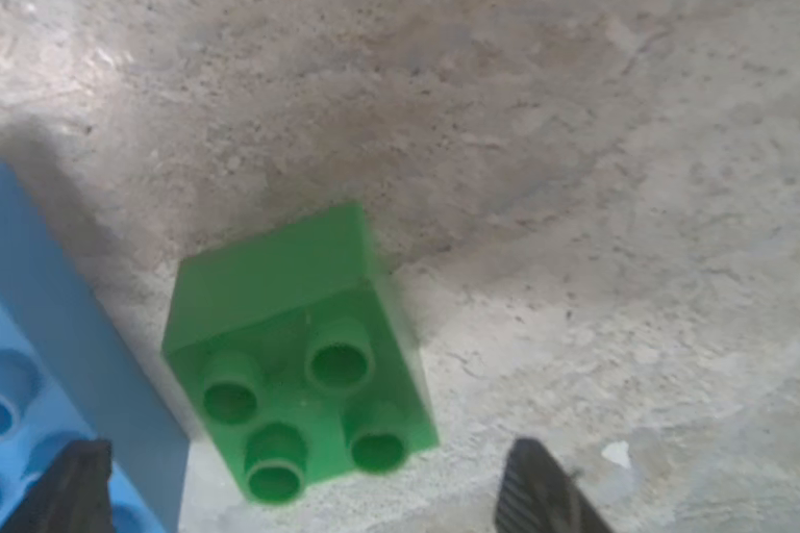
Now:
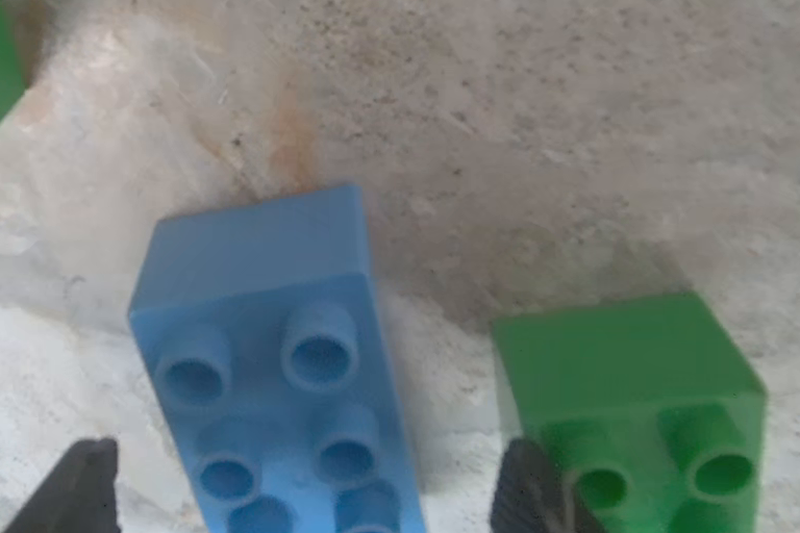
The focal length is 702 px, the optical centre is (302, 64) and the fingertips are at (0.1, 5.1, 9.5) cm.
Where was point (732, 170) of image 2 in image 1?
[344, 75]
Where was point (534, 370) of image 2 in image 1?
[189, 302]
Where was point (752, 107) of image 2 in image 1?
[336, 12]
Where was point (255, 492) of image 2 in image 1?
out of view
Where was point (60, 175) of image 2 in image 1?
out of view
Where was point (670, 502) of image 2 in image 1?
[328, 406]
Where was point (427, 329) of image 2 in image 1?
[125, 283]
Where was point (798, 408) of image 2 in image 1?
[508, 293]
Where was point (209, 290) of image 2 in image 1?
out of view
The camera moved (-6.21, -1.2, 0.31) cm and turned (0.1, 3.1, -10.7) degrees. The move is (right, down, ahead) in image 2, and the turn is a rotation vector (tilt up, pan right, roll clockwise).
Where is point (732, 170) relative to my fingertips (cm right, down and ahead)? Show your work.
In image 1: (344, 75)
Lens distortion: small
With the camera's turn undone = (344, 75) rotated by (-0.1, -3.1, 10.7) degrees = (303, 80)
Parallax in x = 303 - 732 = -429 px
Pixels from centre = 303 - 302 = 1 px
Depth = (focal length × move right - pixels from centre × move ahead) / parallax = (702 × (-6.21) - 1 × 0.31) / (-429) = (-4359.42 - 0.31) / (-429) = -4359.73 / (-429) = 10.2 cm
Right of the camera = (x - centre x) × depth / focal length = (732 - 302) × 10.2 / 702 = 6.2 cm
Down from the camera = (y - centre y) × depth / focal length = (170 - 64) × 10.2 / 702 = 1.5 cm
Offset = (right, down, depth) - fingertips = (6.2, 1.5, 10.2) - (0.1, 5.1, 9.5) = (6.1, -3.6, 0.7) cm
Is that point where the fingertips would close? no
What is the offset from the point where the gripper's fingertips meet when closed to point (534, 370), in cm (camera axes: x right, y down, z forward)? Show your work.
In image 1: (189, 302)
Lens distortion: small
With the camera's turn undone = (189, 302) rotated by (-0.1, -3.1, 10.7) degrees = (107, 277)
Parallax in x = 107 - 534 = -427 px
Pixels from centre = 107 - 302 = -195 px
Depth = (focal length × move right - pixels from centre × move ahead) / parallax = (702 × (-6.21) - (-195) × 0.31) / (-427) = (-4359.42 - (-60.45)) / (-427) = -4298.97 / (-427) = 10.1 cm
Right of the camera ≈ 3.4 cm
Down from the camera ≈ 4.1 cm
Offset = (right, down, depth) - fingertips = (3.4, 4.1, 10.1) - (0.1, 5.1, 9.5) = (3.3, -1.0, 0.6) cm
Is that point where the fingertips would close? maybe
